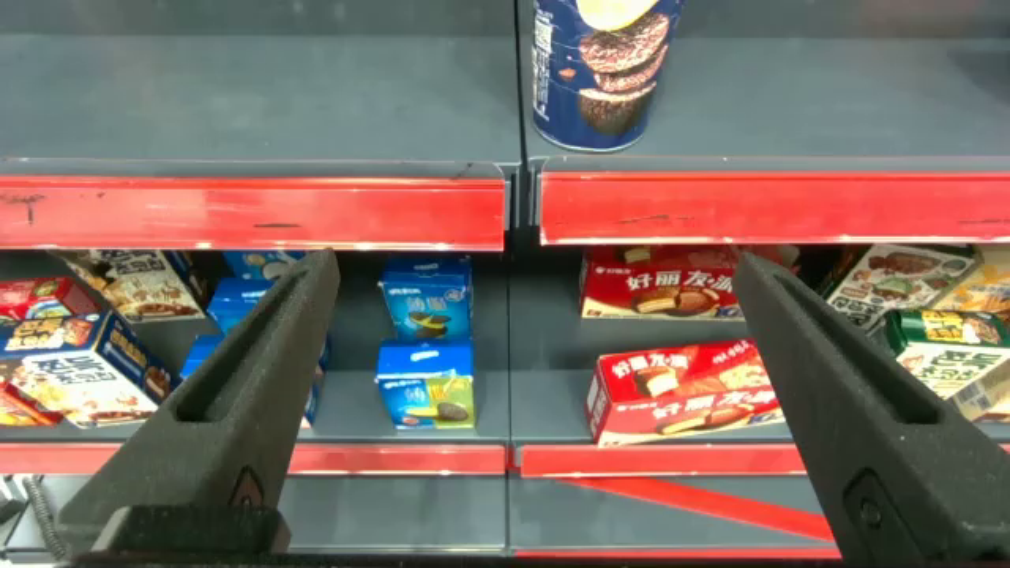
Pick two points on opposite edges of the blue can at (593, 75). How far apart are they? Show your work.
Real span ≈ 6.7 cm
Opposite edges: (534, 75), (657, 75)
Span in the image = 657 − 534 = 123 px
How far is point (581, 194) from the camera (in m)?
0.308
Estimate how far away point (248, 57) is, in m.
0.369
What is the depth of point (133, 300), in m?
0.800
